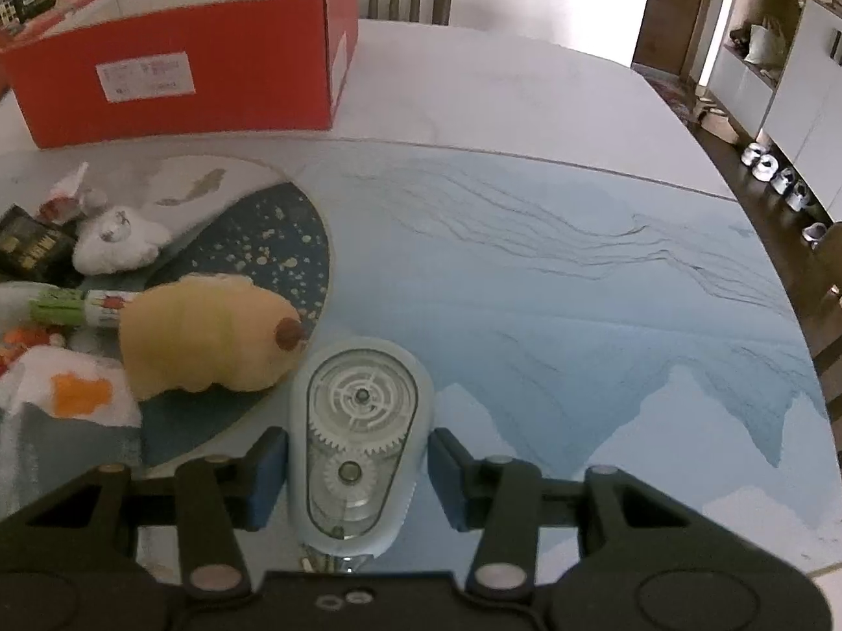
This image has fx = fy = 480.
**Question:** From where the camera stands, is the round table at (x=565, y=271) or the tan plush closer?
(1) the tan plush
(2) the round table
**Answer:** 1

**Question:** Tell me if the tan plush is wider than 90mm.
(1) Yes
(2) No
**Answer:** 2

